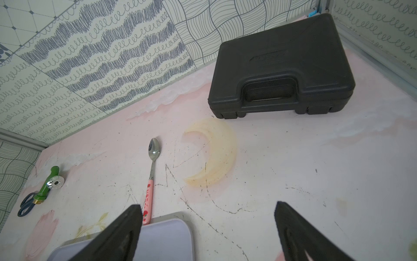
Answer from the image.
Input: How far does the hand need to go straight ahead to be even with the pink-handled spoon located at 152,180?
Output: 18.3 centimeters
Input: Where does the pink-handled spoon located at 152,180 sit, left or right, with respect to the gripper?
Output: Left
